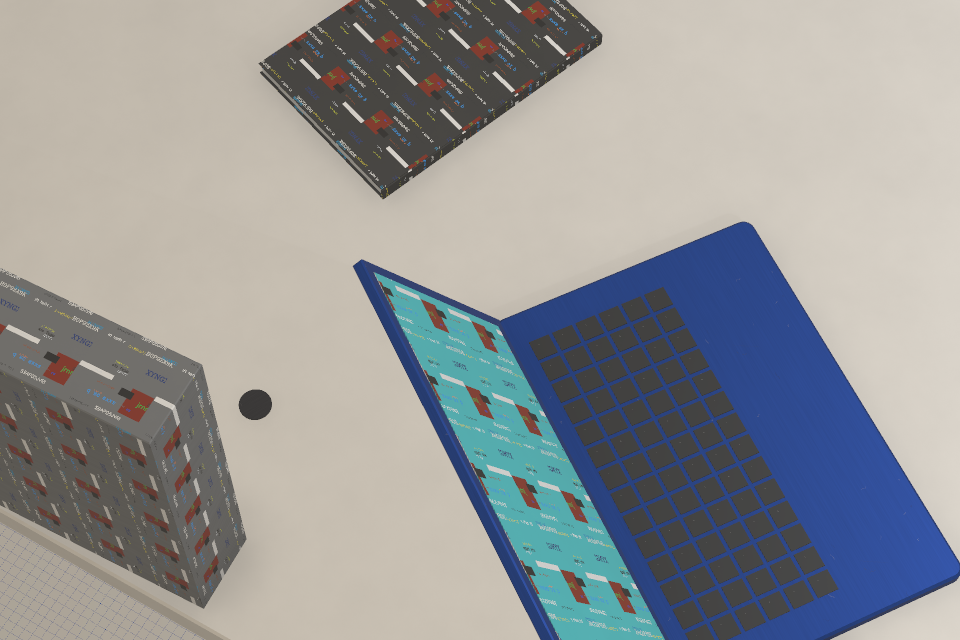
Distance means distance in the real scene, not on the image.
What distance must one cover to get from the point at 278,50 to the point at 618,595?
53.8cm

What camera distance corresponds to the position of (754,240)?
1559 millimetres

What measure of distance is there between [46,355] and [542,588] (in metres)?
0.332

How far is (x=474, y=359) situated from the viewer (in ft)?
4.675

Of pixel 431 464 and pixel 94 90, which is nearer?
pixel 431 464

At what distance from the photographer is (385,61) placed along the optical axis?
1.634 meters

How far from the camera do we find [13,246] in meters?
1.568

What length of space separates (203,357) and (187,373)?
12.34 inches

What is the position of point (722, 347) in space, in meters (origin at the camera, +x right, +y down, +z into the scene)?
(0.178, 0.020, 1.516)

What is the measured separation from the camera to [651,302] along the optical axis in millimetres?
1532

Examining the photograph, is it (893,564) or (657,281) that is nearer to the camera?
(893,564)

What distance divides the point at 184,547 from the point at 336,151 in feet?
1.312

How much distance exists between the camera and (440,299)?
4.738ft

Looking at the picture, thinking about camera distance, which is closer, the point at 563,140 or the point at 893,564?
the point at 893,564

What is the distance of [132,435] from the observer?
47.01 inches

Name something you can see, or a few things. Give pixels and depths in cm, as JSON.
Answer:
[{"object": "coin", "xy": [255, 404], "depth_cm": 150.4}, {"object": "book", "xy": [422, 75], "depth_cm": 162.8}]

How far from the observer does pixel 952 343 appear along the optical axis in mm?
1532

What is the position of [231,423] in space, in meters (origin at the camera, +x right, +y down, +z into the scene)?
(-0.180, 0.075, 1.499)
